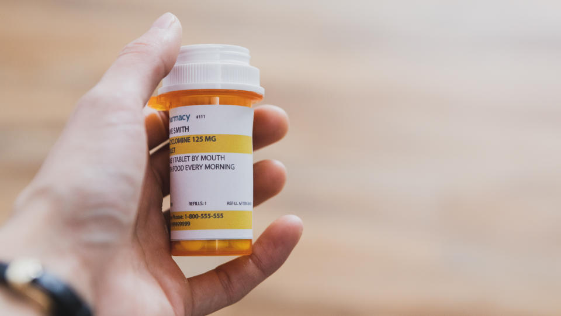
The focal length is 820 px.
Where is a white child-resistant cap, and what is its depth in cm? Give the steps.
Position in the image: (213, 69)
Opposite edges: (169, 72), (258, 69)
Span in pixels = √((258 - 169)² + (72 - 69)²) = 89 px
Physical span ≈ 3.6 cm
Depth = focal length × physical span / span in pixels = 820 × 3.6 / 89 = 33.2 cm
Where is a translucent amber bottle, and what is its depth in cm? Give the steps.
Position in the image: (211, 149)
Opposite edges: (210, 45), (211, 254)
Span in pixels = √((211 - 210)² + (254 - 45)²) = 209 px
Physical span ≈ 8.3 cm
Depth = focal length × physical span / span in pixels = 820 × 8.3 / 209 = 32.6 cm
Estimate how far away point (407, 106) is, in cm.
45.3
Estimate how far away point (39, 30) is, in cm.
45.5
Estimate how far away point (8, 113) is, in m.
0.448
